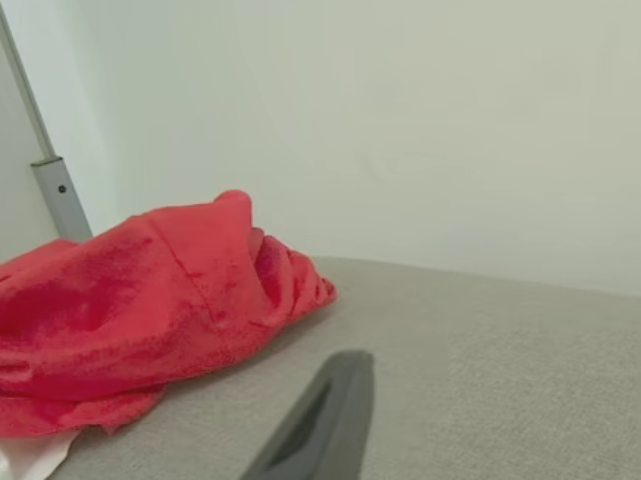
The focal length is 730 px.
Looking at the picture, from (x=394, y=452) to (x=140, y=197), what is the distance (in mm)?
962

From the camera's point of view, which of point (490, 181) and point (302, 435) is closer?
point (302, 435)

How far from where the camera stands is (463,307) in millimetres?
458

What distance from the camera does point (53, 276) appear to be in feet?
1.406

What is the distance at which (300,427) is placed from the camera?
0.312 ft

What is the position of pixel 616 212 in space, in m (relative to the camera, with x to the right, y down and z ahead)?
(0.272, -0.032, 0.647)

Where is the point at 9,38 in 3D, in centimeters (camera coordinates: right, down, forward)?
(-43.3, -28.5, 127.4)

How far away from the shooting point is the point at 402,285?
519 mm

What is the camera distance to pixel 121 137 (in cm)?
120.6

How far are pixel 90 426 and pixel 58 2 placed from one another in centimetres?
92.2

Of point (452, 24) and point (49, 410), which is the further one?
point (452, 24)

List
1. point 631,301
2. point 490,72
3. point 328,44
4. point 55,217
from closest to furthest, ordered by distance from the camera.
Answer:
1. point 631,301
2. point 490,72
3. point 328,44
4. point 55,217

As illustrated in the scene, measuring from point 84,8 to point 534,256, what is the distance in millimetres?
749

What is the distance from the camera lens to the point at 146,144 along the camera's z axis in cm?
117.0

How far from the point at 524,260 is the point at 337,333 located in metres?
0.346

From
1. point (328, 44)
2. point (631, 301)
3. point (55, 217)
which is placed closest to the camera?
point (631, 301)

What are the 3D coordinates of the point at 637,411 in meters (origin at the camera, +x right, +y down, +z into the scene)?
(0.139, 0.075, 0.297)

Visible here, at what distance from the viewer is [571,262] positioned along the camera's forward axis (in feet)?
2.301

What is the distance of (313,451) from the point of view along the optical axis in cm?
8.9

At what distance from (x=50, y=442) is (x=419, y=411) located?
193mm

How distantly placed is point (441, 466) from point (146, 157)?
0.950 m

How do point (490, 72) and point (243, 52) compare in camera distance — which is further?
point (243, 52)

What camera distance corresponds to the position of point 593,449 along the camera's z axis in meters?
0.280
